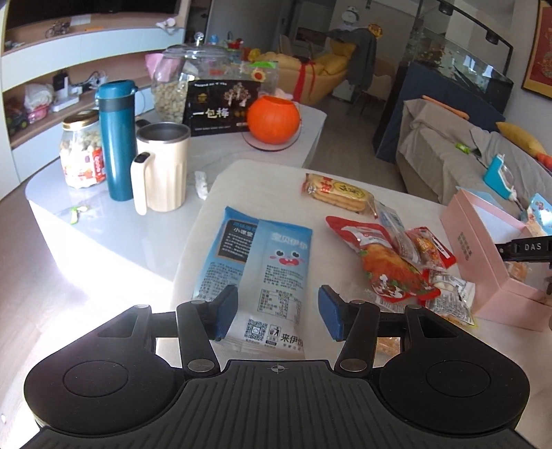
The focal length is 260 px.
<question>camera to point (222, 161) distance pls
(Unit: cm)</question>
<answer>59.1 centimetres</answer>
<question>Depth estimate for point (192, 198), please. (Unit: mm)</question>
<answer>461 millimetres</answer>
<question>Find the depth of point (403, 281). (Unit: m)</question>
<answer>0.214 metres</answer>
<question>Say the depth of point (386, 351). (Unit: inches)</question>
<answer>7.0 inches</answer>
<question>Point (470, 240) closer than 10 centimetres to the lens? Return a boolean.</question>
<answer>false</answer>
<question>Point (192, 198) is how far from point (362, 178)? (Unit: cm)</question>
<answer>140.7 centimetres</answer>
